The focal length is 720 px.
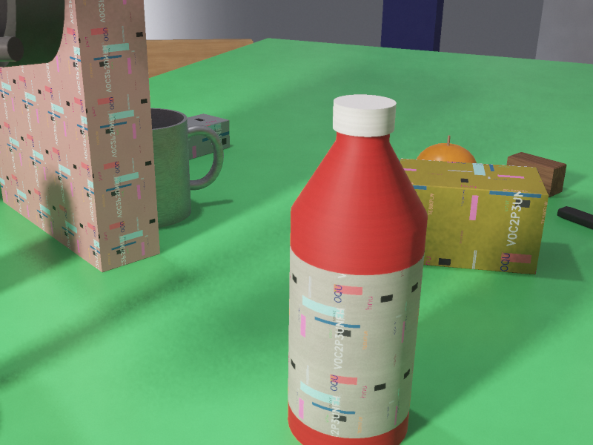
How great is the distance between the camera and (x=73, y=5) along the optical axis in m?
0.501

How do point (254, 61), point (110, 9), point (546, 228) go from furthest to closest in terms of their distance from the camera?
point (254, 61)
point (546, 228)
point (110, 9)

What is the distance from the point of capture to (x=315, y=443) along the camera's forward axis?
38.7 centimetres

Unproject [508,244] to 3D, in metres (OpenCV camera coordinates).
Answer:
(0.172, 0.018, 0.583)

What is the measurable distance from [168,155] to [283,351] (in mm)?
246

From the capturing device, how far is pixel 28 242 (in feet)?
2.077

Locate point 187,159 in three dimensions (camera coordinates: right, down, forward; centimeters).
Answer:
(-10.3, -6.0, 67.7)

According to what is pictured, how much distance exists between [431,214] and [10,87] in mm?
379

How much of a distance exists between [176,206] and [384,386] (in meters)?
0.354

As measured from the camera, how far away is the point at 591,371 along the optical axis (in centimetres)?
46.5

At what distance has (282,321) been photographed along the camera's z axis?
0.516 metres

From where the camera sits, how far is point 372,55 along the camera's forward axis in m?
1.522

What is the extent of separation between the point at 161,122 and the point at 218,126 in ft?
0.582

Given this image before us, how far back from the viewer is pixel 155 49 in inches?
82.47

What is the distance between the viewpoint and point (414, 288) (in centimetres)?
36.0

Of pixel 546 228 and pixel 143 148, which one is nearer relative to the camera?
pixel 143 148

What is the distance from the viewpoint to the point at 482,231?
583 mm

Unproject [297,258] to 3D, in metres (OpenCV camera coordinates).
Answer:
(0.001, 0.018, 0.358)

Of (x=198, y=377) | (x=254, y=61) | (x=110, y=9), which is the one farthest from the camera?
(x=254, y=61)

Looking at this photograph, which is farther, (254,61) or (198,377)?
(254,61)

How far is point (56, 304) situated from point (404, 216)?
30.6cm

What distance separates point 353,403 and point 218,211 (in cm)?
36.9

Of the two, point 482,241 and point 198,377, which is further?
point 482,241
